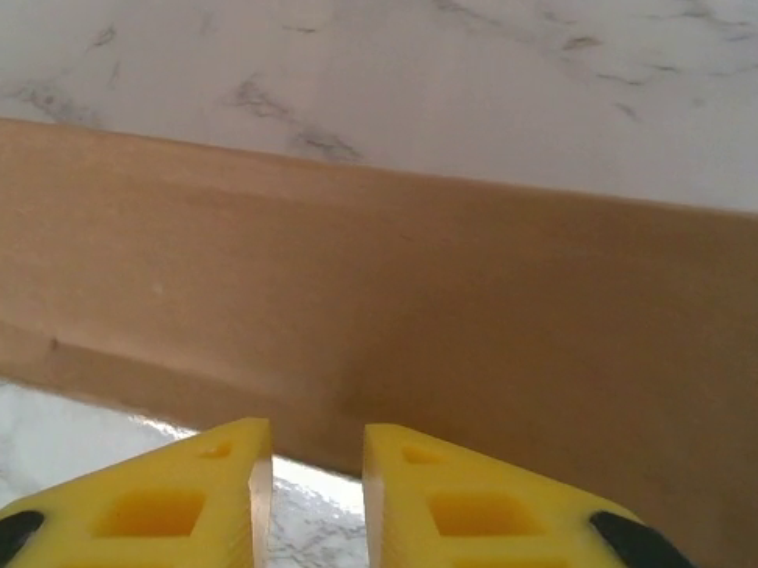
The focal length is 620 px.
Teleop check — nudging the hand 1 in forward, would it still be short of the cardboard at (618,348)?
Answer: nope
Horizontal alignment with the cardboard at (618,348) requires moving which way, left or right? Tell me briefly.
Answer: To center on the cardboard at (618,348), the arm must translate right.
